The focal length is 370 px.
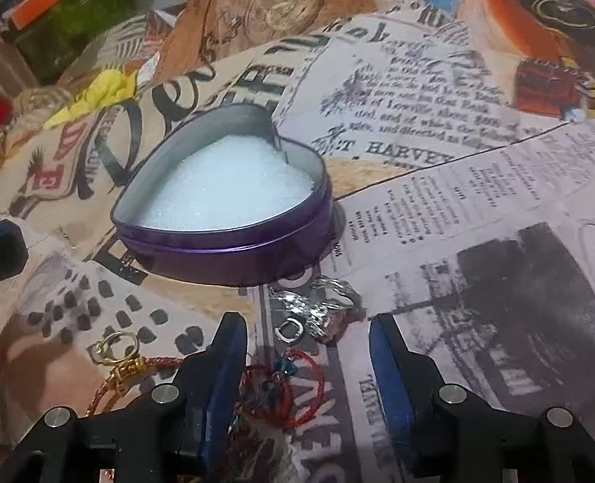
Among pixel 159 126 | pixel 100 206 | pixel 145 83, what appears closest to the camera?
pixel 100 206

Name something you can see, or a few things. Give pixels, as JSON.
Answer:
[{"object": "gold-and-red twisted bangle", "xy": [130, 374]}]

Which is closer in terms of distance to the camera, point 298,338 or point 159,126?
point 298,338

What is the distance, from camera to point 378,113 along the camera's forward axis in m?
0.214

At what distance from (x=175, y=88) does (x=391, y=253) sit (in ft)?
0.874

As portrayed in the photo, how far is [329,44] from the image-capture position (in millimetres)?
276

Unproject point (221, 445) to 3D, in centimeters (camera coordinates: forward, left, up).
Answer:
(7.3, 1.7, -4.6)

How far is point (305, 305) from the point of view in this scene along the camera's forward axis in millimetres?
151

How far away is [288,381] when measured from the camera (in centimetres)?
13.0

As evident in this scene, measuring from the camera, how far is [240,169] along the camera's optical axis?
0.604ft

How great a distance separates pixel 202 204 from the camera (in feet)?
0.560

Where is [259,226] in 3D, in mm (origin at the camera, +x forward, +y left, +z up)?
(141, 15, 6)

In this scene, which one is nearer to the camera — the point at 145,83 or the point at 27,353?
the point at 27,353

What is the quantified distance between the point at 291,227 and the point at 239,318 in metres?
0.047

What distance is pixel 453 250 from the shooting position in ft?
0.490

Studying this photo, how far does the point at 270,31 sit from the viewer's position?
47.2cm

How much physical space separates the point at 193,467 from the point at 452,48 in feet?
0.975

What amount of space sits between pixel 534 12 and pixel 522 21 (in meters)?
0.039
